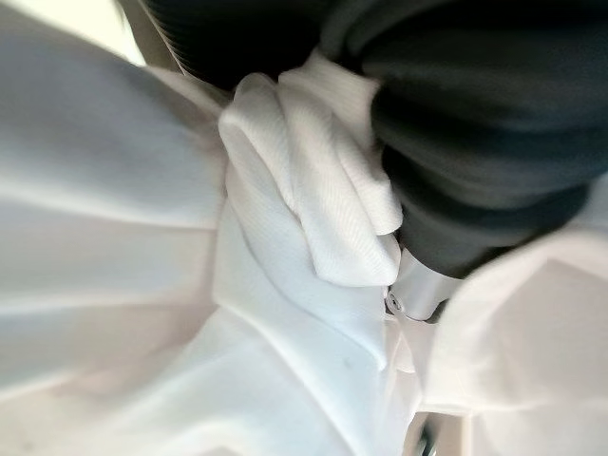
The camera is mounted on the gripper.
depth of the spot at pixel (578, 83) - 4.5 cm
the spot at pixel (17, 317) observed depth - 7.8 cm
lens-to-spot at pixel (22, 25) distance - 7.0 cm
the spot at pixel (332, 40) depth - 6.6 cm
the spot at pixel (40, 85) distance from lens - 7.1 cm
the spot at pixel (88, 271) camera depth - 8.3 cm
